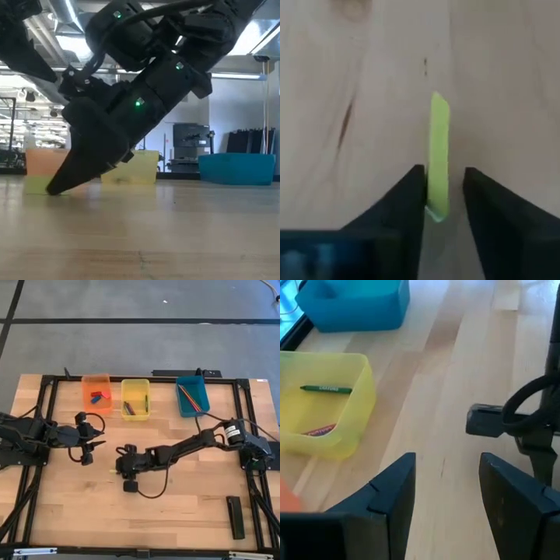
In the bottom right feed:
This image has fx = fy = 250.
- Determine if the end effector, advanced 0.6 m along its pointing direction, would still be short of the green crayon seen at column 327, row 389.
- Nope.
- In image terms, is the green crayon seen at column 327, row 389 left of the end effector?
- Yep.
